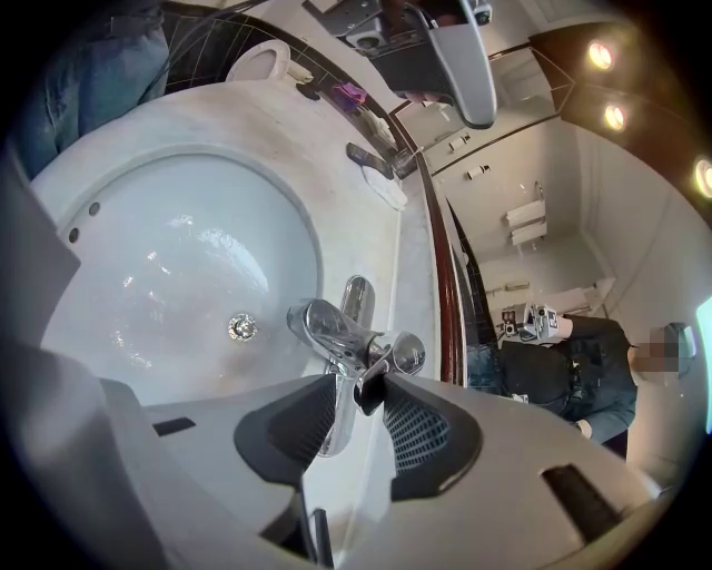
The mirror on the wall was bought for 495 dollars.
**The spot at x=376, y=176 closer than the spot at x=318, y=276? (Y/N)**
N

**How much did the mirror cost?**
The mirror cost 495 dollars.

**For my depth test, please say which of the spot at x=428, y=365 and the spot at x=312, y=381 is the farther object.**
The spot at x=428, y=365

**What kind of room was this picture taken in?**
A bathroom

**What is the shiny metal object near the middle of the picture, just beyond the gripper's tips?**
It is a chrome faucet.

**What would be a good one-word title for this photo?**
Washbasin

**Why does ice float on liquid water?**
Ice floats because it is less dense than liquid water.

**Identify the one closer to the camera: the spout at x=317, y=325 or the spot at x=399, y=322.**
The spout at x=317, y=325

